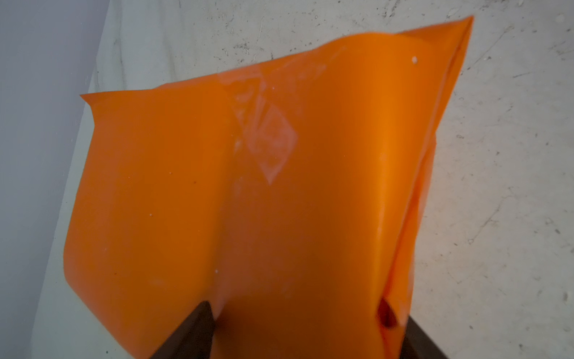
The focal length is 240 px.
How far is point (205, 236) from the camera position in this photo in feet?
0.349

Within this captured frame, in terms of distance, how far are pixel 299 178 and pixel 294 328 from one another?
0.135 feet

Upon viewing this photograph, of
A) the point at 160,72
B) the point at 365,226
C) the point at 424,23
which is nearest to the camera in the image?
the point at 365,226

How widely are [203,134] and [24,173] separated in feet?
1.306

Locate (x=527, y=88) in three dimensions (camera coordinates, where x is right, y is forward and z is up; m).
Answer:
(0.120, 0.115, 0.042)

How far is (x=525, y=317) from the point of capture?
0.343 ft

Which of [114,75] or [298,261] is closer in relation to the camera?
[298,261]

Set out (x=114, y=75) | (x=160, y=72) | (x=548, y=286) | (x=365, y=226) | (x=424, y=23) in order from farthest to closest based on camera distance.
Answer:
(x=114, y=75) → (x=160, y=72) → (x=424, y=23) → (x=548, y=286) → (x=365, y=226)

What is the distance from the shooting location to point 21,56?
337mm

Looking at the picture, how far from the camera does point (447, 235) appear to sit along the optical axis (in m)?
0.124

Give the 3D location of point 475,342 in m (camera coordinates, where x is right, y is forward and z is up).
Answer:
(0.091, 0.113, -0.073)

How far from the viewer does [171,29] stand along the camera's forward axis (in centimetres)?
28.9

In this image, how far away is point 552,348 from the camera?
0.099 metres

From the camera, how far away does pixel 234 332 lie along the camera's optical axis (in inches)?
3.42

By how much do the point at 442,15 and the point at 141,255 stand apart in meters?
0.208

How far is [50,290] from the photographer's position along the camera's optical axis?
351 mm

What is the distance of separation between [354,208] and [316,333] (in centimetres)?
3.4

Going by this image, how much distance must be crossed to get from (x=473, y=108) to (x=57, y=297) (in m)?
0.489

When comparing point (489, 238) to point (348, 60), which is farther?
point (489, 238)

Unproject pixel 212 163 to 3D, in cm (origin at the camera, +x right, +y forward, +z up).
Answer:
(-3.2, 10.9, 0.6)

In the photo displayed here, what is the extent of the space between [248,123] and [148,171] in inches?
2.79

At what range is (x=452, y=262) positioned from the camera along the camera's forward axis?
122 mm

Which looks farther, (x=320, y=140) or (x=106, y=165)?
(x=106, y=165)
